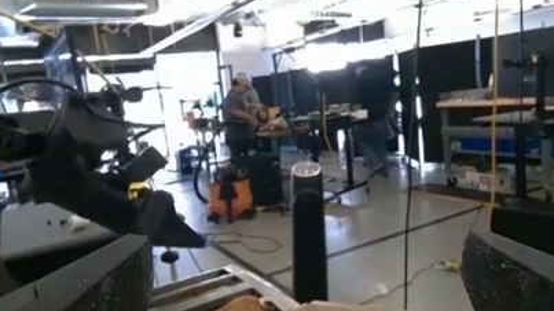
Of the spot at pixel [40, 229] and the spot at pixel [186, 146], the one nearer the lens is the spot at pixel [40, 229].
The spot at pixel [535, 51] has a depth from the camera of 2.6 m.
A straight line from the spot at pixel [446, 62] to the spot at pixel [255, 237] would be 2.4 m long.
